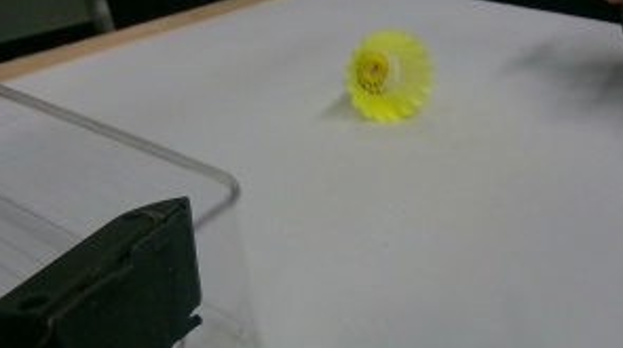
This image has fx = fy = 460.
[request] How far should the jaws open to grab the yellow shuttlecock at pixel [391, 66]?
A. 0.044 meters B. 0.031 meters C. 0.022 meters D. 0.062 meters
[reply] D
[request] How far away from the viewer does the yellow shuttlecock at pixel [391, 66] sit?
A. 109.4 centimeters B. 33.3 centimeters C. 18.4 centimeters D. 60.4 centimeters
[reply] B
